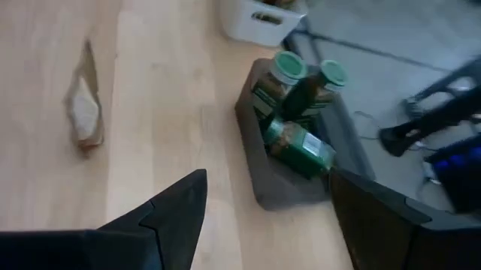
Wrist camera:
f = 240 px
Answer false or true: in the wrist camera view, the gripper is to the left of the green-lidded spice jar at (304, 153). True.
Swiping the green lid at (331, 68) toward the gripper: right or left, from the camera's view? Left.
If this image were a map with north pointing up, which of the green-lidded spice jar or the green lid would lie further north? The green lid.
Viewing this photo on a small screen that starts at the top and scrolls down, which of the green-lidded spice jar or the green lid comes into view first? The green lid.
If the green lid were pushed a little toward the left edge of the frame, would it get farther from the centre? No.
